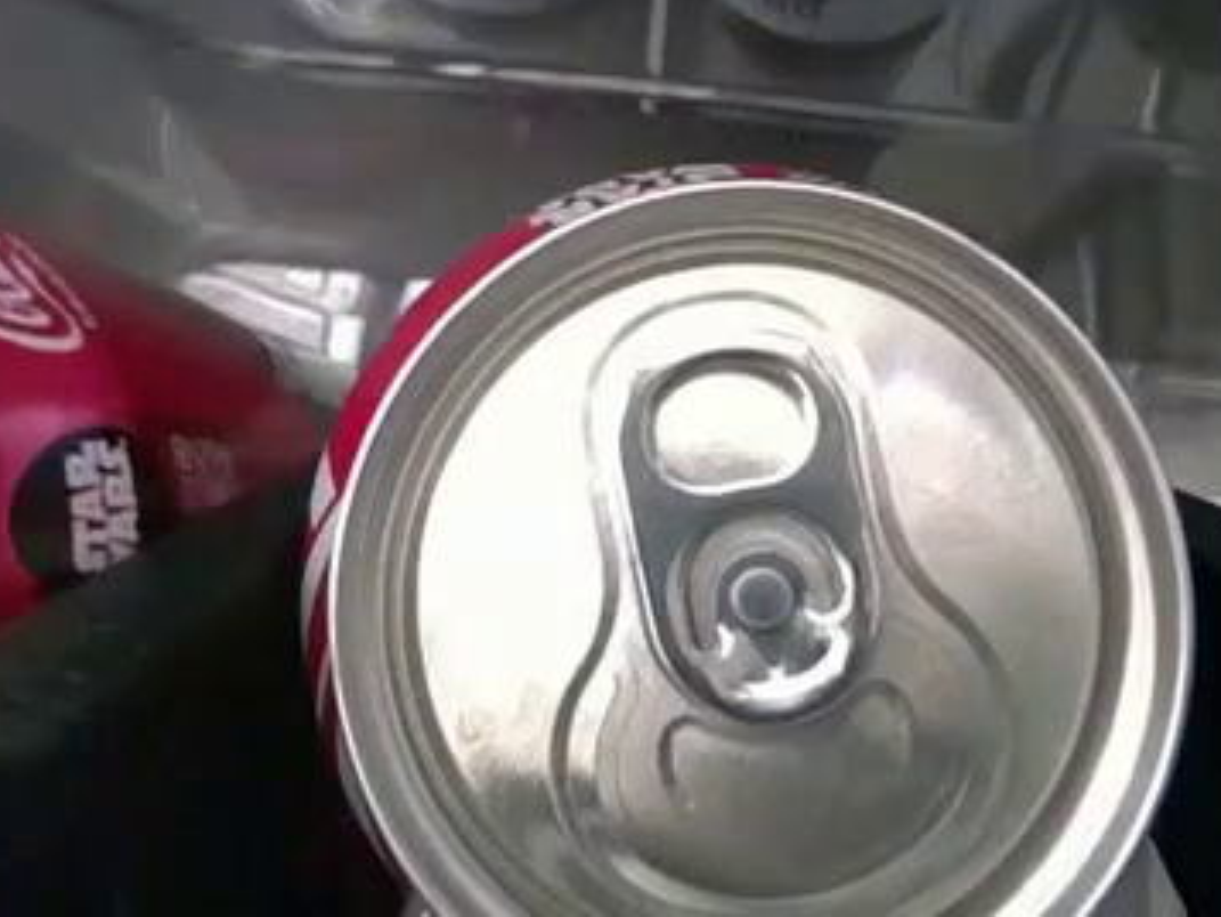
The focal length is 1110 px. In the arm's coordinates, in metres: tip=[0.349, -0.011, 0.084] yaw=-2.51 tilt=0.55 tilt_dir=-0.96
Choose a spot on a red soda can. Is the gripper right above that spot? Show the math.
Red soda can: pixel (750, 590)
Where the gripper would land: (724, 505)
Offset right in the image ≈ -0.002 m
Offset up in the image ≈ -0.007 m
Image right, in the arm's axes = (cos(yaw), sin(yaw)) = (cos(-2.51), sin(-2.51)) = (-0.807, -0.590)
Image up, in the arm's axes = (-sin(yaw), cos(yaw)) = (0.590, -0.807)
Move = offset right × image right + offset up × image up = -0.002 × (-0.807, -0.590) + (-0.007) × (0.590, -0.807) = (-0.003, 0.007) m
New position = tip + move = (0.349, -0.011) + (-0.003, 0.007) = (0.346, -0.004) m
Distance to move = √((-0.003)² + 0.007²) = 0.008 m
Lined up (within 0.02 m)? 0.008 < 0.02, so yes
